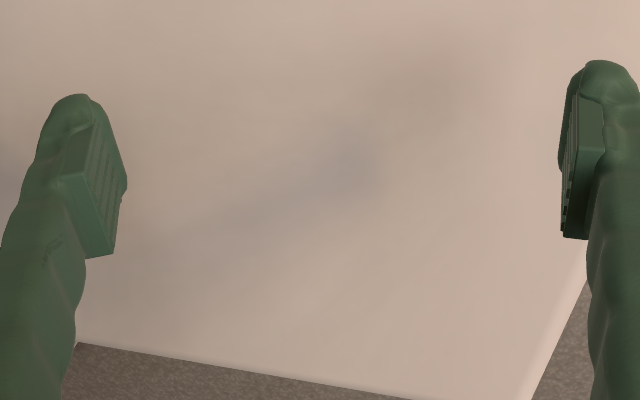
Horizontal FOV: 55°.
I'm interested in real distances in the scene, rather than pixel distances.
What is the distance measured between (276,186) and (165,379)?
46.84 inches

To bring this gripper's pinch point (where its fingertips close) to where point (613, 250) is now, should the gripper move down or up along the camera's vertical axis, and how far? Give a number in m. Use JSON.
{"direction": "down", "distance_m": 0.029}

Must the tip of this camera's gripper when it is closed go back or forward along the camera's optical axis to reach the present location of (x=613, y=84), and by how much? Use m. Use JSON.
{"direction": "back", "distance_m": 0.028}

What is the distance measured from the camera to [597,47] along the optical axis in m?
0.215

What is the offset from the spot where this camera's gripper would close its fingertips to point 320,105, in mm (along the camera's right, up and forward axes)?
(-3, 15, 58)

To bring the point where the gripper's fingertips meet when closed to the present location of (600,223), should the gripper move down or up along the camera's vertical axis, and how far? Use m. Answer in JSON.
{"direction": "down", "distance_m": 0.025}

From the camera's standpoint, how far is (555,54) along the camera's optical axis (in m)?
0.217

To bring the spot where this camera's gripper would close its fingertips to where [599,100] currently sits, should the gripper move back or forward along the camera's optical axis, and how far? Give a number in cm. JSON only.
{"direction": "back", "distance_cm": 2.9}

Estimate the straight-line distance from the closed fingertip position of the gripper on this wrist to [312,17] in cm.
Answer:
6.1

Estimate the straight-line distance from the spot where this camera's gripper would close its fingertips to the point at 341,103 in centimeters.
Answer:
5.9

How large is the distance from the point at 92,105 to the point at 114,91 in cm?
7.3

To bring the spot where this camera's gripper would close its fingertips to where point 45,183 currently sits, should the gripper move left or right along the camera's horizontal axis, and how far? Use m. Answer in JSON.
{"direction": "left", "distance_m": 0.067}

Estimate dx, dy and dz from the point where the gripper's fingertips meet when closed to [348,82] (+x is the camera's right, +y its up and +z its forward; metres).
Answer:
(0.007, 0.023, 0.052)

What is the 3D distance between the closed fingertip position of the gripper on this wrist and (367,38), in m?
0.059

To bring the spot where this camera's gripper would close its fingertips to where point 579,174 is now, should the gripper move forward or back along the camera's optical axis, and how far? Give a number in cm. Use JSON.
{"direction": "back", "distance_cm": 4.1}

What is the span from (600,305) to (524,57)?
136 mm

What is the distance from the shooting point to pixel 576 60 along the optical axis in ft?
0.713

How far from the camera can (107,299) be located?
289 millimetres

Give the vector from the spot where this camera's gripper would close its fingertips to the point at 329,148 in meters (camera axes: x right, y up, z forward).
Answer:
(0.000, 0.000, 0.066)

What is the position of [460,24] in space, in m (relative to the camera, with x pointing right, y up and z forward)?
(0.049, 0.062, 0.215)
